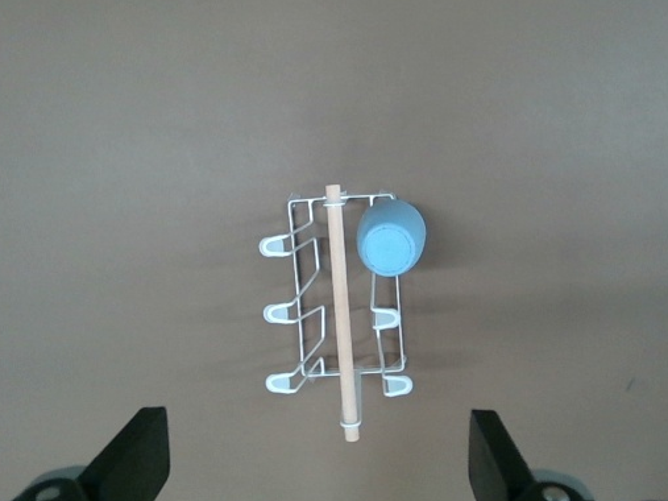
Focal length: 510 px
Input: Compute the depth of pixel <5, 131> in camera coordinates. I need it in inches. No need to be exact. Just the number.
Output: 26
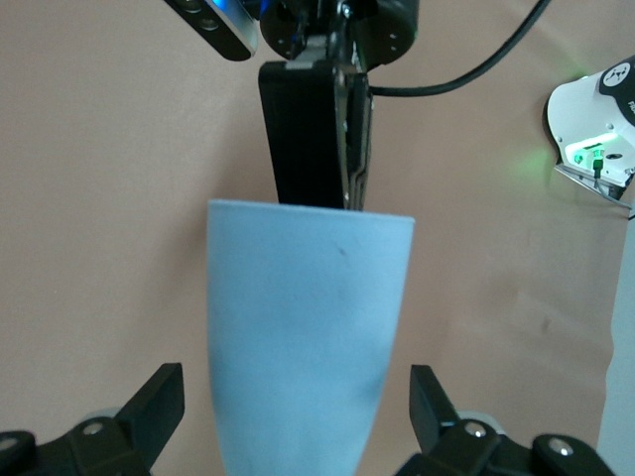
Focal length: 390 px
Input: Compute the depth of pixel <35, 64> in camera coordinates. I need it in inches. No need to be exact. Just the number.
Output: 17
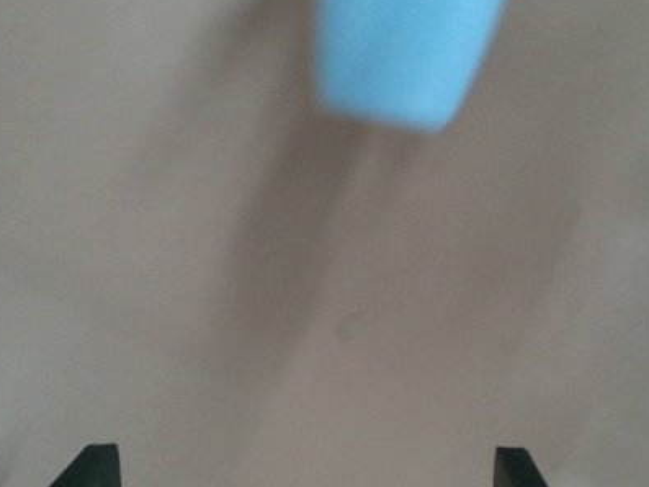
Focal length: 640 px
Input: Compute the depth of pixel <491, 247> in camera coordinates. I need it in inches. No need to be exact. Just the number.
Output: 24
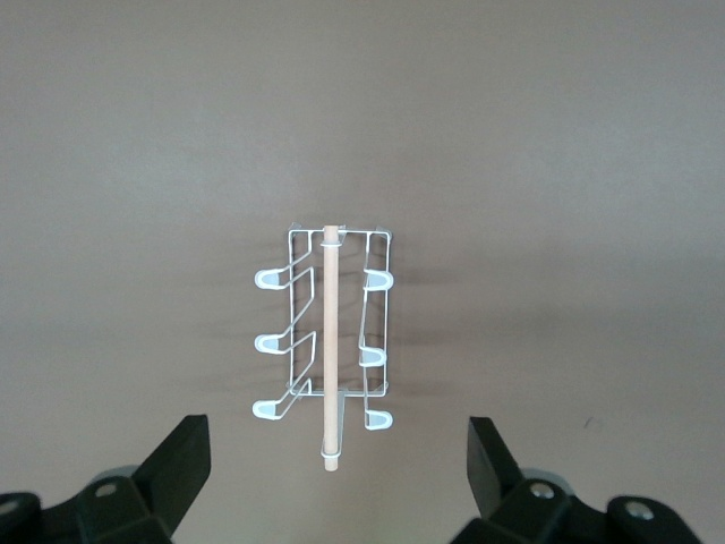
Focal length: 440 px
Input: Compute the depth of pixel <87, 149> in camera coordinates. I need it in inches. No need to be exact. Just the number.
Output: 22
